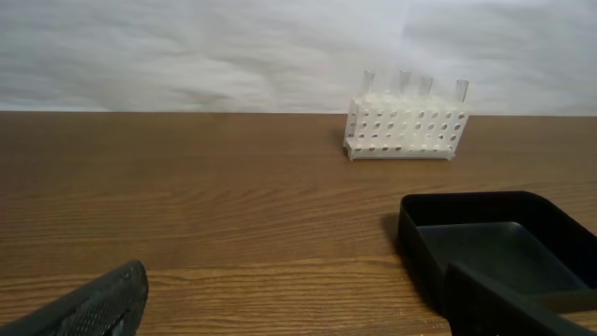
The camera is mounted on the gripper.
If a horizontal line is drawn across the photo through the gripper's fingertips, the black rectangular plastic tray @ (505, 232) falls above it.
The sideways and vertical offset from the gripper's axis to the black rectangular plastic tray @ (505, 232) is 9.6 in right and 5.9 in down.
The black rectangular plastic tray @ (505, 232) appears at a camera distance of 13.9 in.
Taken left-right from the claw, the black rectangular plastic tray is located 9.6 in right.
